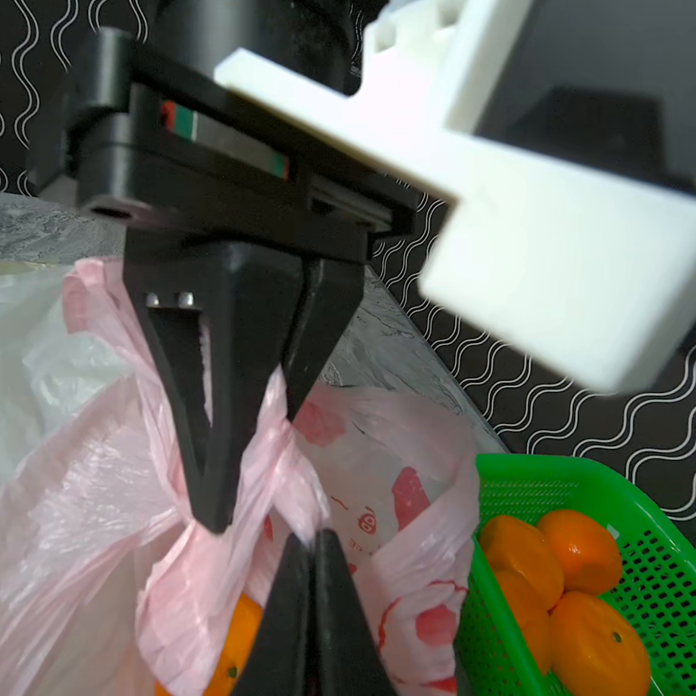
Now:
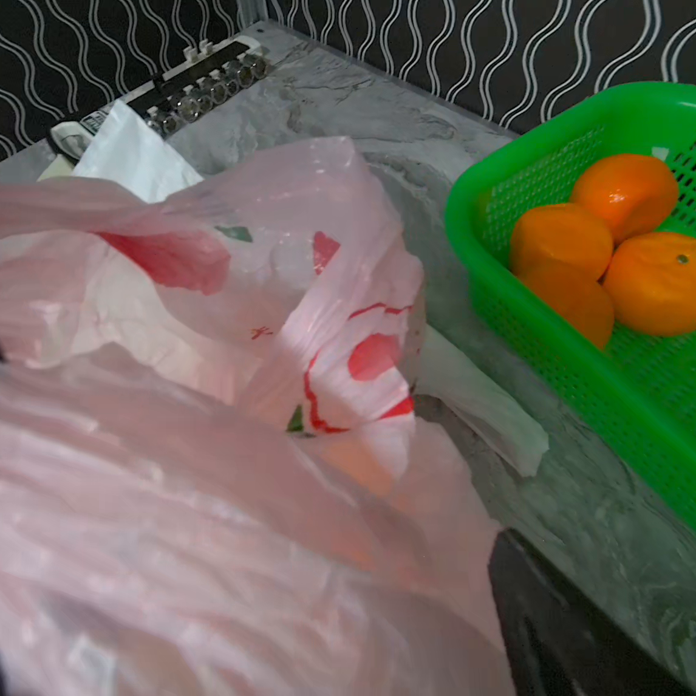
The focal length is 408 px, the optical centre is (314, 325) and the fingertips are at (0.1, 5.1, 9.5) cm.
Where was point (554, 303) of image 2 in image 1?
[510, 611]
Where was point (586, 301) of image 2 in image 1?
[536, 626]
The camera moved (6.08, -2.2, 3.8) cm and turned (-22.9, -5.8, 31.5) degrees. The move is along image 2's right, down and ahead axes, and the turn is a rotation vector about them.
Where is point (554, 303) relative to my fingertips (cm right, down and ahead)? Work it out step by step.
Match in image 1: (510, 611)
Lens distortion: small, but non-square pixels can throw off triangulation
Depth by eye: about 27.8 cm
Right of the camera = (x - centre x) * depth / focal length = (554 - 314) * 27.8 / 408 = 16.4 cm
Down from the camera = (y - centre y) * depth / focal length = (303 - 325) * 27.8 / 408 = -1.5 cm
From the fingertips = (right, down, depth) - fingertips = (16.4, -1.5, 27.8) - (0.1, 5.1, 9.5) = (16.3, -6.6, 18.3) cm
Would closing now pinch that exact spot? no
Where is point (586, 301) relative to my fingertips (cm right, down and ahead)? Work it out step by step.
Match in image 1: (536, 626)
Lens distortion: small, but non-square pixels can throw off triangulation
Depth by eye: about 27.7 cm
Right of the camera = (x - centre x) * depth / focal length = (586 - 314) * 27.7 / 408 = 18.5 cm
Down from the camera = (y - centre y) * depth / focal length = (301 - 325) * 27.7 / 408 = -1.6 cm
From the fingertips = (right, down, depth) - fingertips = (18.5, -1.6, 27.7) - (0.1, 5.1, 9.5) = (18.4, -6.7, 18.2) cm
Would closing now pinch that exact spot? no
